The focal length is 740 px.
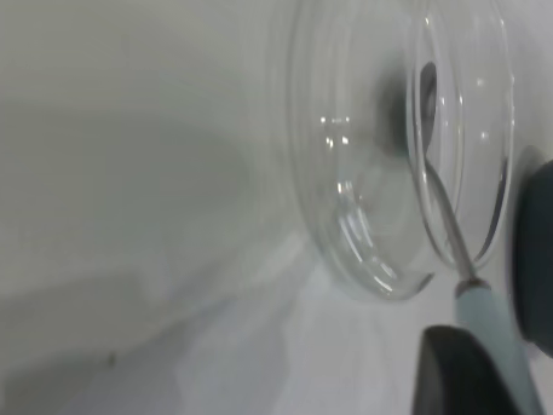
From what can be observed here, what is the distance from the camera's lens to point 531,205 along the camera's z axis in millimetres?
311

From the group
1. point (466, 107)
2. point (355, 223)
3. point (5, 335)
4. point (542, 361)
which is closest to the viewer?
point (5, 335)

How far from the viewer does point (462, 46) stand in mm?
257

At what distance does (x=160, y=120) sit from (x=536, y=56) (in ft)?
0.875

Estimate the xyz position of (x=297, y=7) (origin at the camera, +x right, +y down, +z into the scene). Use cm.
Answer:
(0.4, -4.4, 16.4)

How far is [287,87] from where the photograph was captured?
16.2 centimetres

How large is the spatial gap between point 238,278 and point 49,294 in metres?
0.048

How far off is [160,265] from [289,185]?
1.77 inches

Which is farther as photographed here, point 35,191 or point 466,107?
point 466,107

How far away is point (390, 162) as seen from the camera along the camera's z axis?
208mm

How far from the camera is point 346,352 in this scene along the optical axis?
0.619ft

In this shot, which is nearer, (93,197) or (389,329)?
(93,197)

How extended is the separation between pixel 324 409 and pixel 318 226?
0.146 ft

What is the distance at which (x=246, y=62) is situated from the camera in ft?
0.487

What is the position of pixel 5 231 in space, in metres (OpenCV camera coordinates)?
(-0.037, 0.003, 0.101)

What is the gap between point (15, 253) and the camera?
4.01 inches

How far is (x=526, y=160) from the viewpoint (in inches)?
13.07

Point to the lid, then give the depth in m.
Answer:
(346, 155), 0.186 m
